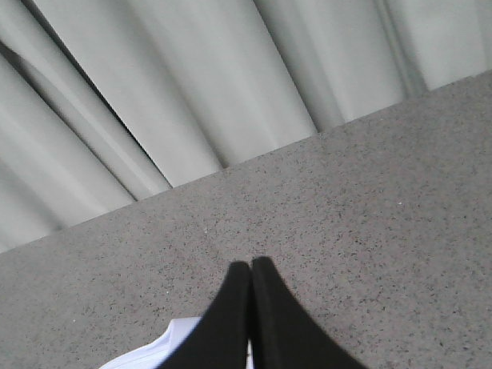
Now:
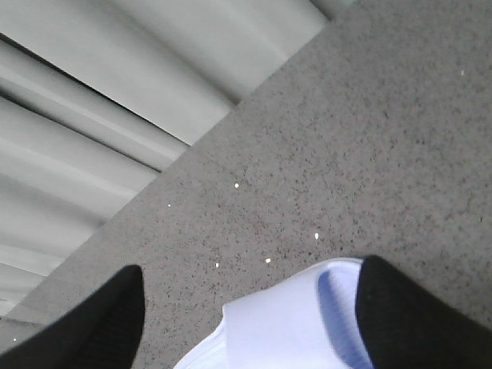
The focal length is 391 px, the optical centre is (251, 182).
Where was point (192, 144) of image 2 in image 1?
[175, 186]
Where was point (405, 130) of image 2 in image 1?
[350, 230]
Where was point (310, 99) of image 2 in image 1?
[286, 184]
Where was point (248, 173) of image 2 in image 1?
[219, 225]
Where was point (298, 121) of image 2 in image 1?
[273, 197]
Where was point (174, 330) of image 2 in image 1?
[107, 338]
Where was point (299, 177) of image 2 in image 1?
[261, 240]
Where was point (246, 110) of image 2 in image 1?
[232, 174]
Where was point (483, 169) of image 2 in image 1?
[395, 274]
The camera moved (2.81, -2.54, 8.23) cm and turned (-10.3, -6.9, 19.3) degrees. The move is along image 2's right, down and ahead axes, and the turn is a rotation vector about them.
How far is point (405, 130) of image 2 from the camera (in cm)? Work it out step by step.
Match in image 1: (350, 230)
Lens distortion: small
Without the rotation = (350, 230) rotated by (10.3, 6.9, -19.3) degrees = (400, 116)
Shift in y = 116 - 130 = -14 px
Pixels from centre = 116 - 182 = -66 px
Depth = (focal length * move down - pixels from centre * move ahead) / shift = (391 * (-2.54) - (-66) * 8.23) / (-14) = (-993.14 - (-543.18)) / (-14) = -449.96 / (-14) = 32.1 cm
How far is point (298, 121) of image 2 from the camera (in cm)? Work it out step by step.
Match in image 1: (273, 197)
Lens distortion: small
Without the rotation = (273, 197) rotated by (10.3, 6.9, -19.3) degrees = (312, 111)
Shift in x = 312 - 298 = 14 px
Pixels from centre = 312 - 251 = 61 px
Depth = (focal length * move right - pixels from centre * move ahead) / shift = (391 * 2.81 - 61 * 8.23) / 14 = (1098.71 - 502.03) / 14 = 596.68 / 14 = 42.6 cm
